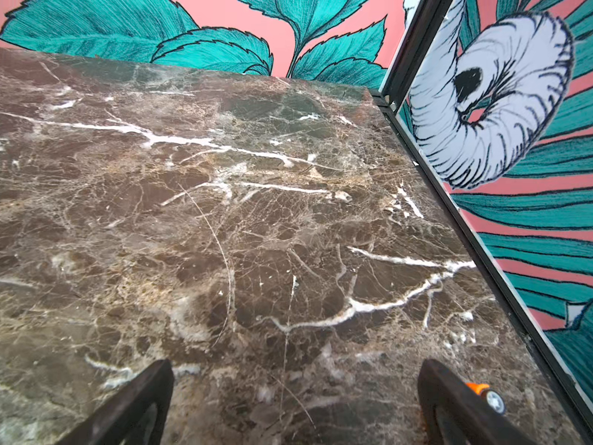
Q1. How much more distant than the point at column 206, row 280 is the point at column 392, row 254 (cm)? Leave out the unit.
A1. 4.3

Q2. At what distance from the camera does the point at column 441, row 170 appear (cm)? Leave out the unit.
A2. 36.4

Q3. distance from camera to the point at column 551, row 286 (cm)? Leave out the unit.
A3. 24.0

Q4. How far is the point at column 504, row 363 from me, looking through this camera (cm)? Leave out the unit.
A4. 17.3

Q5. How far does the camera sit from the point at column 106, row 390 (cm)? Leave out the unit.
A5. 12.6

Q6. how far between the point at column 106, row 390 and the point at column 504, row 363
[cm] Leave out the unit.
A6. 25.0

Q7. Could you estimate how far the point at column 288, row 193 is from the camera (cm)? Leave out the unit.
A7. 23.3

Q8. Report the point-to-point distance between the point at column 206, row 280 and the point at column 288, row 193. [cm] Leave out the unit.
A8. 10.4

